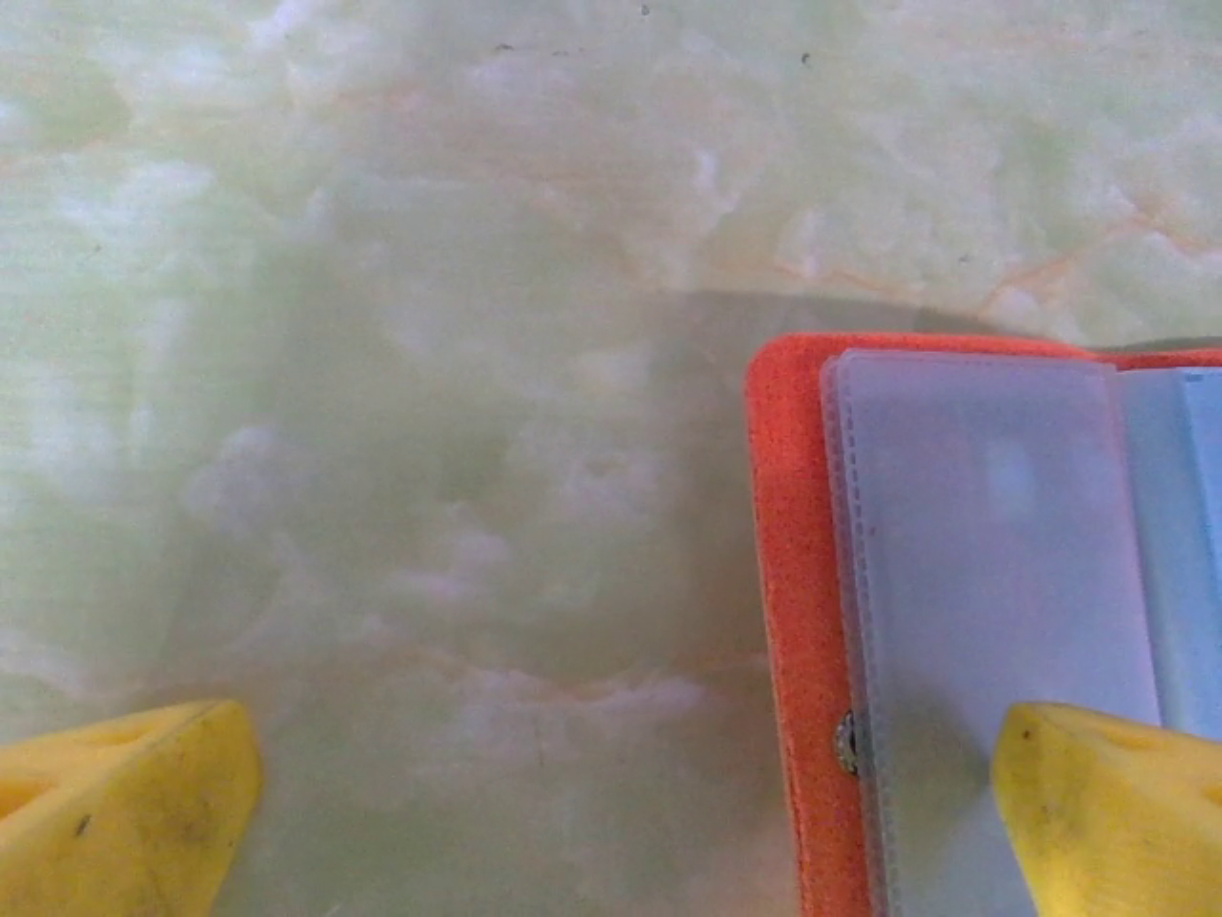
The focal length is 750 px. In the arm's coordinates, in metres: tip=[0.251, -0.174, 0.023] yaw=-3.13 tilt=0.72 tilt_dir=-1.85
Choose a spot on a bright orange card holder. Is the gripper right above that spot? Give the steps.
Bright orange card holder: at (795, 543)
Going straight down, the gripper lands at: (600, 681)
Gap right in the image ≈ 0.023 m
Gap up in the image ≈ 0.019 m
Image right, in the arm's axes = (cos(yaw), sin(yaw)) = (cos(-3.13), sin(-3.13)) = (-1.000, -0.012)
Image up, in the arm's axes = (-sin(yaw), cos(yaw)) = (0.012, -1.000)
Move = gap right · image right + gap up · image up = 0.023 · (-1.000, -0.012) + 0.019 · (0.012, -1.000) = (-0.023, -0.019) m
Goal = tip + move = (0.251, -0.174) + (-0.023, -0.019) = (0.228, -0.193) m
Length of the move = √((-0.023)² + (-0.019)²) = 0.030 m
Lined up (within 0.02 m)? 0.030 ≥ 0.02, so no
